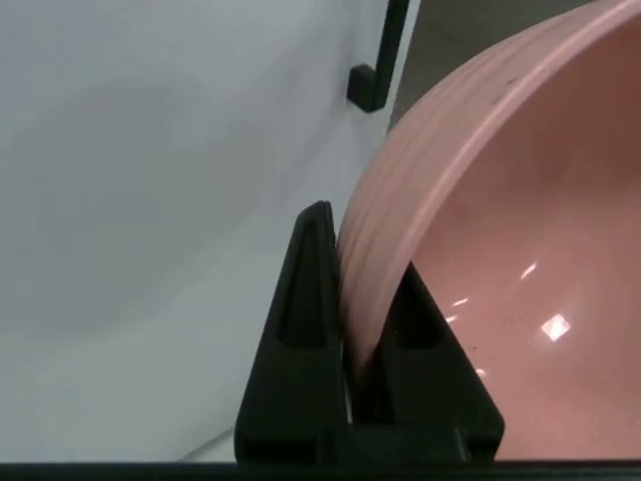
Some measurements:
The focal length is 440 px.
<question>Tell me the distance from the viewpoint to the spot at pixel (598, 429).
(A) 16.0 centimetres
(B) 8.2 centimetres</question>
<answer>A</answer>
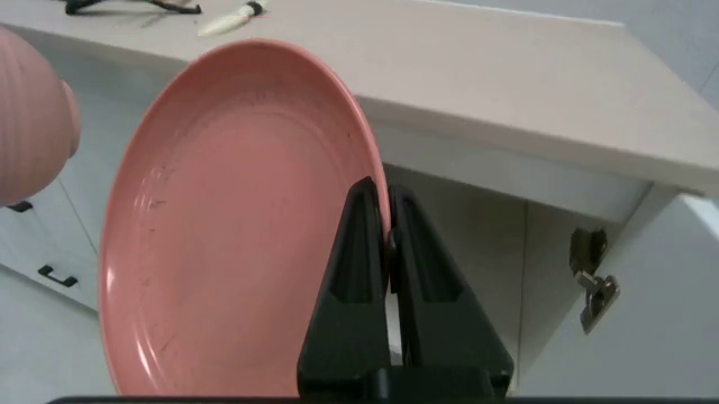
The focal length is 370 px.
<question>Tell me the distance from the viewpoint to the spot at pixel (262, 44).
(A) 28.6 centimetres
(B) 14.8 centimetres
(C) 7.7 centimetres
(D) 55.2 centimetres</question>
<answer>B</answer>
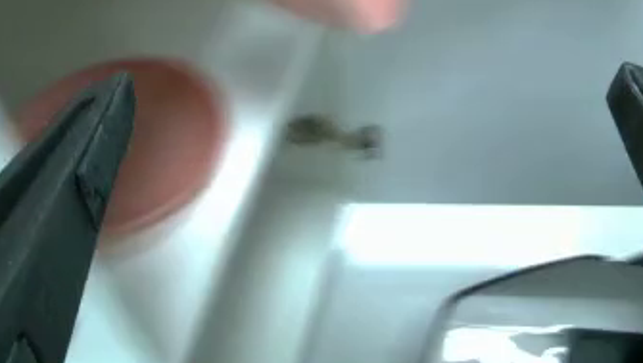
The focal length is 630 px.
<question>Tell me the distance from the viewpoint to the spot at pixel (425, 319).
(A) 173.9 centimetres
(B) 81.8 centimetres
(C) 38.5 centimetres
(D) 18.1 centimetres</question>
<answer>B</answer>
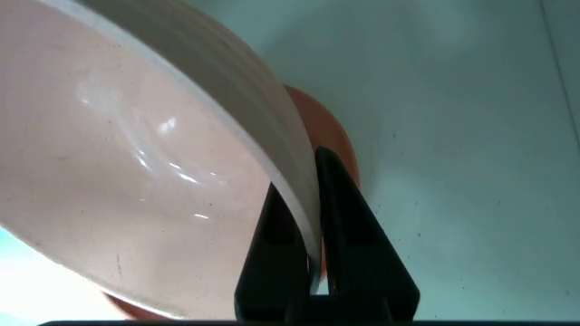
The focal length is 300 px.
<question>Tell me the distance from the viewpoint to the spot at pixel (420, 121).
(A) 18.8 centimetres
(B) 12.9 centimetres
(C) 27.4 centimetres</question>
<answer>A</answer>
